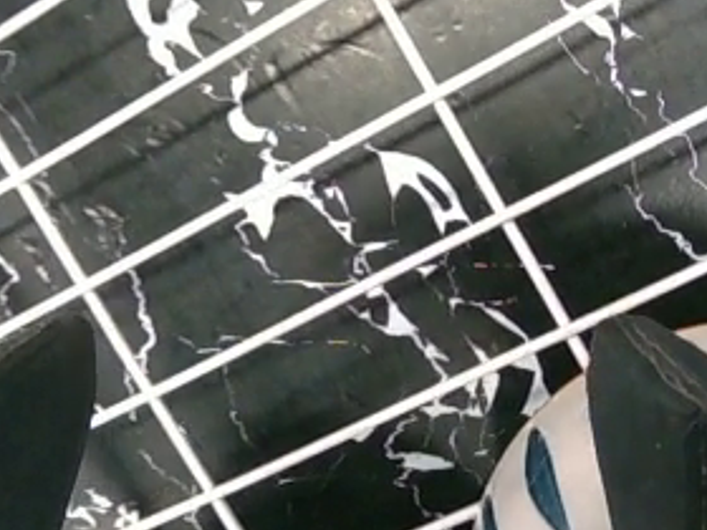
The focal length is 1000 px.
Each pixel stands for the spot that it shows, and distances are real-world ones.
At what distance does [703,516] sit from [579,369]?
0.446ft

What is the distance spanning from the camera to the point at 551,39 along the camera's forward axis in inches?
8.70

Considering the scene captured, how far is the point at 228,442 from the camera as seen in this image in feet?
0.857

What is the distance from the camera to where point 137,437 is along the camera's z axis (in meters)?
0.266

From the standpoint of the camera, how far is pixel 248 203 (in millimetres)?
245

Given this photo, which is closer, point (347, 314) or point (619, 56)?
point (619, 56)

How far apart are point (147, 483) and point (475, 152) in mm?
124

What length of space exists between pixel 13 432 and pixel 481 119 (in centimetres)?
14.1

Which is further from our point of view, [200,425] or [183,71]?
[200,425]

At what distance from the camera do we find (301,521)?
0.860 feet

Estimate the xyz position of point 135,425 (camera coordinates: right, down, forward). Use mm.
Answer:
(-57, 42, 266)

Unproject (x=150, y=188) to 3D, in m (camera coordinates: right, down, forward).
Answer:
(-0.050, -0.019, 0.249)

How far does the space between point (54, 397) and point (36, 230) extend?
0.444ft

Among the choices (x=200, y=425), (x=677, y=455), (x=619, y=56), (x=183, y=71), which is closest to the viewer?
(x=677, y=455)

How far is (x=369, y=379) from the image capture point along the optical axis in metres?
0.249

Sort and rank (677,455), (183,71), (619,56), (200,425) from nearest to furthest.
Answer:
(677,455), (619,56), (183,71), (200,425)

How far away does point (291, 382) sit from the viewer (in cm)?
25.4

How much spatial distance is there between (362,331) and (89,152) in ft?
0.268

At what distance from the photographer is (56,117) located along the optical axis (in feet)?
0.821

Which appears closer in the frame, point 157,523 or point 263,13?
point 263,13

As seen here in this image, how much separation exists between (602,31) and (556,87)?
1.6 centimetres

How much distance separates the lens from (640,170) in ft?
0.735

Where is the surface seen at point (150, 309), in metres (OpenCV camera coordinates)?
(-0.052, 0.011, 0.257)
